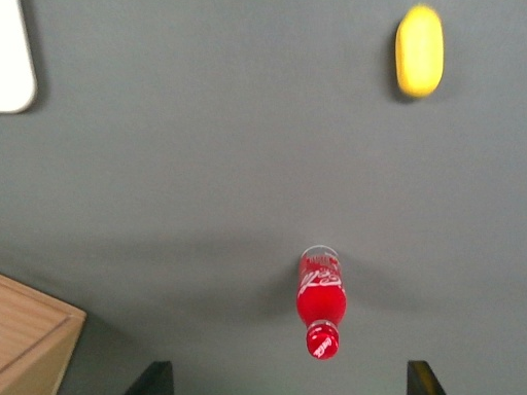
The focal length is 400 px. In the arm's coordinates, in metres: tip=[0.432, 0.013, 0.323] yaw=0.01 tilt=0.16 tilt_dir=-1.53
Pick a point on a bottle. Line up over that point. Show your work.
Bottle: at (321, 307)
Where the gripper would land: (301, 197)
Offset right in the picture ≈ 0.019 m
Offset up in the picture ≈ -0.073 m
Picture right, in the arm's axes = (cos(yaw), sin(yaw)) = (cos(0.01), sin(0.01)) = (1.000, 0.010)
Picture up, in the arm's axes = (-sin(yaw), cos(yaw)) = (-0.010, 1.000)
Move = offset right × picture right + offset up × picture up = 0.019 × (1.000, 0.010) + (-0.073) × (-0.010, 1.000) = (0.020, -0.073) m
New position = tip + move = (0.432, 0.013) + (0.020, -0.073) = (0.452, -0.060) m
Length of the move = √(0.020² + (-0.073)²) = 0.076 m
Lined up before moving (within 0.02 m)? 0.076 ≥ 0.02, so no
